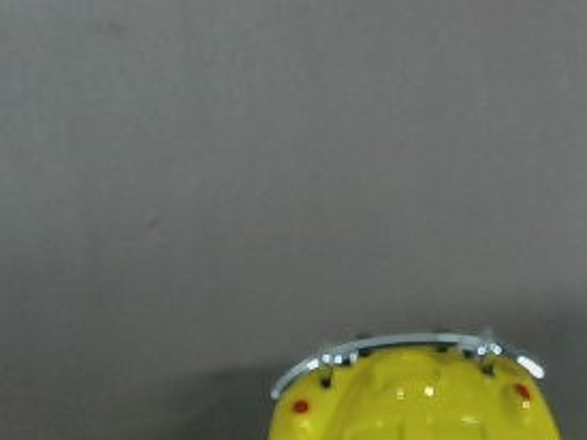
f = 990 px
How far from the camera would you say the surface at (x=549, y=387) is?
0.190 metres
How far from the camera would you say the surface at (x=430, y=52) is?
0.189 metres
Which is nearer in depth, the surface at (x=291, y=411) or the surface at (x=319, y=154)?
the surface at (x=291, y=411)
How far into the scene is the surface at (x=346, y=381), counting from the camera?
0.146 metres
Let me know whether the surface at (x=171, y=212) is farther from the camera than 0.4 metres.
no
